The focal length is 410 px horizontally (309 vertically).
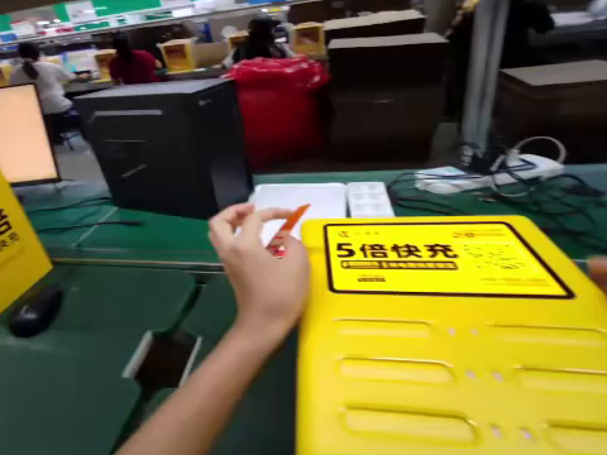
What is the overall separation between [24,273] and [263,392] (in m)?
0.527

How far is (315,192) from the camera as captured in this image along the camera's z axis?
37.50 inches

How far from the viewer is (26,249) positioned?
2.125ft

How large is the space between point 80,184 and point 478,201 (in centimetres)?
100.6

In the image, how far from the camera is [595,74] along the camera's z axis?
2.262 m

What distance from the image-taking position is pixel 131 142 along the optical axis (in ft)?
2.433

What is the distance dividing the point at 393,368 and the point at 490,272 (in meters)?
0.153

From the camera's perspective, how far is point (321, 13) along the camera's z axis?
11.503 ft

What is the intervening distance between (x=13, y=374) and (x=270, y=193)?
654 millimetres

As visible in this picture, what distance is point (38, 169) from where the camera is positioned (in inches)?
33.43

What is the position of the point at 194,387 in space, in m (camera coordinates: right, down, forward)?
(-0.079, 0.143, 0.305)

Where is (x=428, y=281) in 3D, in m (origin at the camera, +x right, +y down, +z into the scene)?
(0.102, 0.056, 0.405)

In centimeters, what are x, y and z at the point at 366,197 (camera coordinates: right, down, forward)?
(12.1, -8.7, 87.4)

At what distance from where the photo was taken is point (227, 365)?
1.024 ft

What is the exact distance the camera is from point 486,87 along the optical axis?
34.47 inches

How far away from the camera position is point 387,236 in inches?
18.31

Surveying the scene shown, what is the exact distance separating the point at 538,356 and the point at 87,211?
0.879 metres
